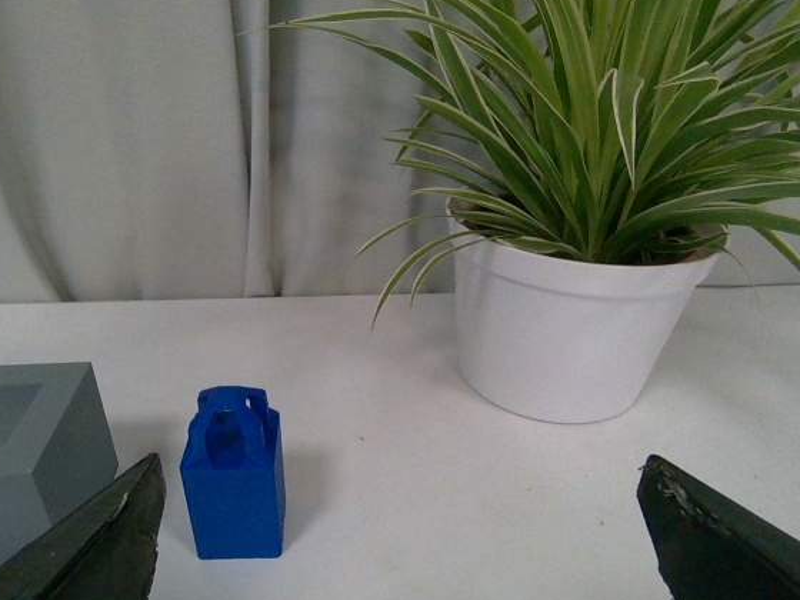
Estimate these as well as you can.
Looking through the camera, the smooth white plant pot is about 36 cm away.
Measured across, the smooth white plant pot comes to 14 cm.
